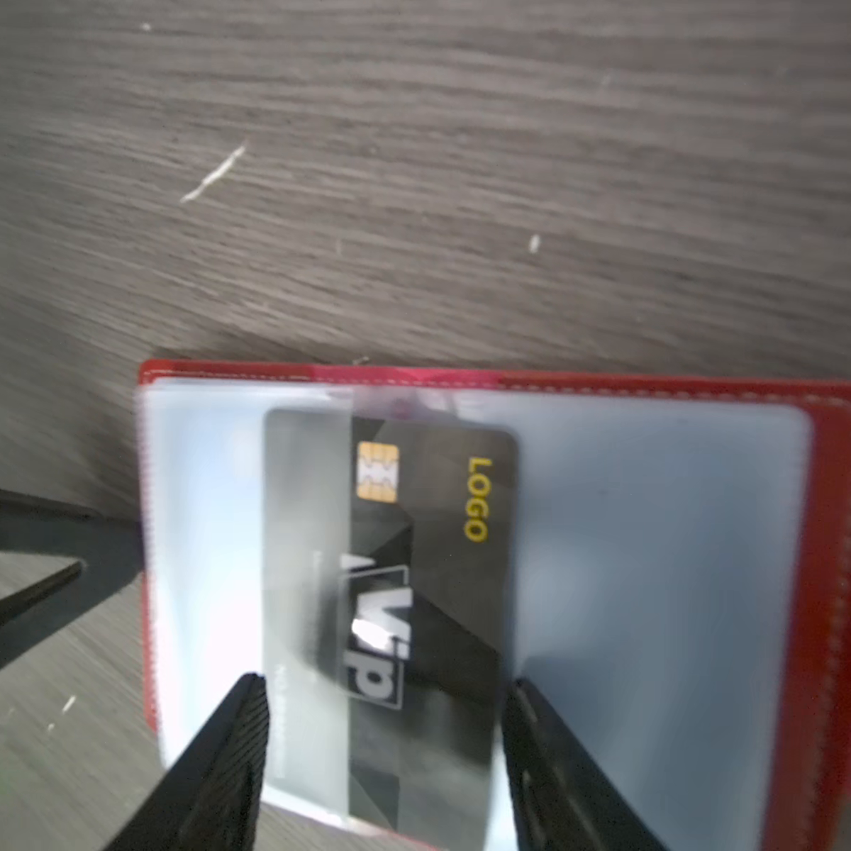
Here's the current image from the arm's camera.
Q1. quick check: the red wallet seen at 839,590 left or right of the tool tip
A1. right

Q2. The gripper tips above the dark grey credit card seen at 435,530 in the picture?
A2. no

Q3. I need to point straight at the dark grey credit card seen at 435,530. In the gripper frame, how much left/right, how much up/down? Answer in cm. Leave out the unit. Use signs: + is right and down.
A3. 0.7, -3.0

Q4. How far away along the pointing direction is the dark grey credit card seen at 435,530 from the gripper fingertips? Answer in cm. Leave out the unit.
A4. 1.2

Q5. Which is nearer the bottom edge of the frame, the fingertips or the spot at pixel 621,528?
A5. the fingertips

